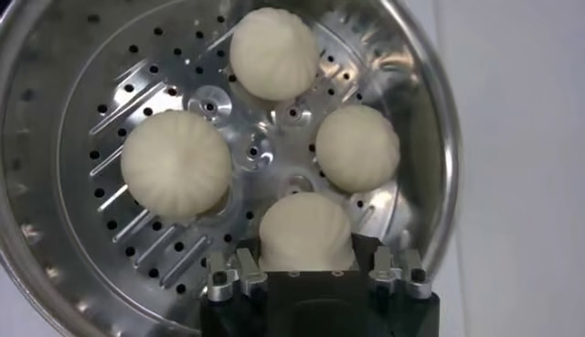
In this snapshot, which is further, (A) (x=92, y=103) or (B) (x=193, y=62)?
(B) (x=193, y=62)

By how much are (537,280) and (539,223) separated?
0.07 metres

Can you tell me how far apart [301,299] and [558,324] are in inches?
15.46

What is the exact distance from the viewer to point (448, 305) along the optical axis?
0.45m

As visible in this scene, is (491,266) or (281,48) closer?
(281,48)

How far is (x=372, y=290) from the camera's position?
0.489 feet

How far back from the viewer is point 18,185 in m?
0.17

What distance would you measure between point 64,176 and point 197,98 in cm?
11.1

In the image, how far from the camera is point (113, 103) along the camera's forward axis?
9.06 inches

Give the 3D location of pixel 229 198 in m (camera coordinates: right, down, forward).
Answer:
(-0.053, 0.020, 0.244)

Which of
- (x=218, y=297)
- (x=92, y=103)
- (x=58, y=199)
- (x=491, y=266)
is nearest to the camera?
(x=218, y=297)

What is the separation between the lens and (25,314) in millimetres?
285

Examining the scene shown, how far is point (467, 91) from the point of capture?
484 mm

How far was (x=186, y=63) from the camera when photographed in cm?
25.2

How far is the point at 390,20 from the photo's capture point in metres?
0.24

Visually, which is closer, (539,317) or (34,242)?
(34,242)

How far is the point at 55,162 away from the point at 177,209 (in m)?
0.09

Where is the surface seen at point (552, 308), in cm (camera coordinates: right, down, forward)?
(31.2, 16.2, 36.1)

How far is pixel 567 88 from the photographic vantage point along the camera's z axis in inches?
15.46

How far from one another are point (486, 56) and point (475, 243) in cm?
28.6

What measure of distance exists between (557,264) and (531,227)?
0.159 feet

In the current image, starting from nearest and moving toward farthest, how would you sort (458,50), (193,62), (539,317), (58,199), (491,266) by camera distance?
(58,199)
(193,62)
(539,317)
(491,266)
(458,50)

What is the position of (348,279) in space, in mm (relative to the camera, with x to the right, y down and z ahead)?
(28, 55, 157)
